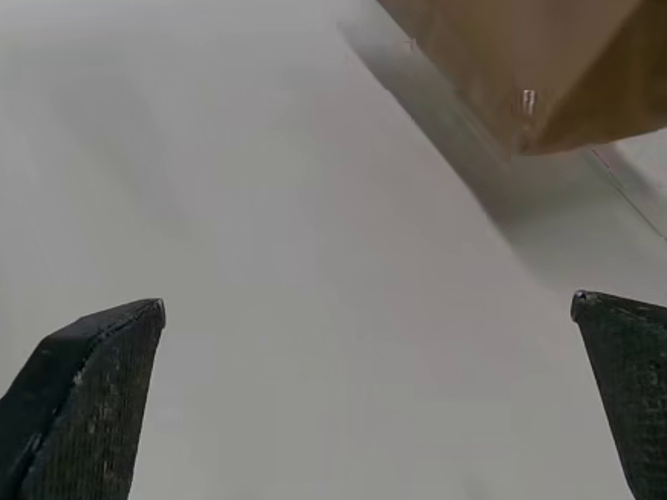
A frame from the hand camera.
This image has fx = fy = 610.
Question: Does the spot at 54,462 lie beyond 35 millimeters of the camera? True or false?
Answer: true

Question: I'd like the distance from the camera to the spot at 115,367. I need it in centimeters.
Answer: 8.0 centimeters

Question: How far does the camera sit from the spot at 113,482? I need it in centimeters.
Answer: 7.8 centimeters

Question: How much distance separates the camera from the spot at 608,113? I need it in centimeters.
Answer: 24.5 centimeters

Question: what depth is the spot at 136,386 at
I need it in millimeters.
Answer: 89 millimeters

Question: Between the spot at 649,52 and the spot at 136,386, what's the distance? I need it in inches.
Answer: 9.0 inches

